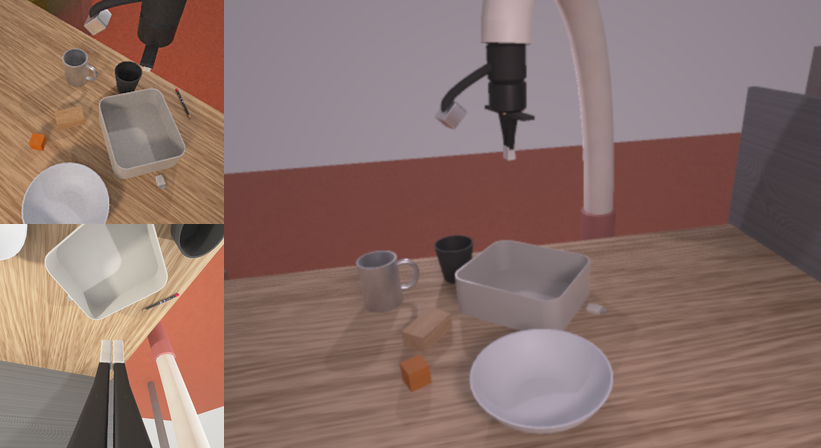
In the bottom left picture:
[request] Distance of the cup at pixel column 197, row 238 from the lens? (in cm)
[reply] Around 26.0 centimetres
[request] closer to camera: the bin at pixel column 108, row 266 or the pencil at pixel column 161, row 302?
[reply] The bin
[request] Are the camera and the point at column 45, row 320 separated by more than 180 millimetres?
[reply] Yes
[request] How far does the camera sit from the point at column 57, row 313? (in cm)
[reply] Around 41.6 centimetres
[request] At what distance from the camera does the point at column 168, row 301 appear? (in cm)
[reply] Around 38.8 centimetres
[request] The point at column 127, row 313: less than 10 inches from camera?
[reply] No
